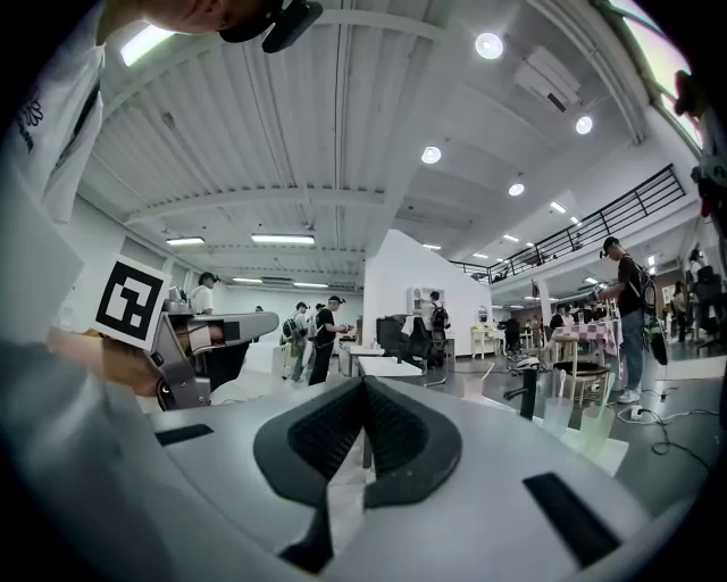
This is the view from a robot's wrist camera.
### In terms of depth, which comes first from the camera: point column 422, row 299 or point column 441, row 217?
point column 422, row 299

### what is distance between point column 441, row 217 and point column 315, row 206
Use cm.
669 cm

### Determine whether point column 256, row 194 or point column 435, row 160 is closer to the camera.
point column 256, row 194

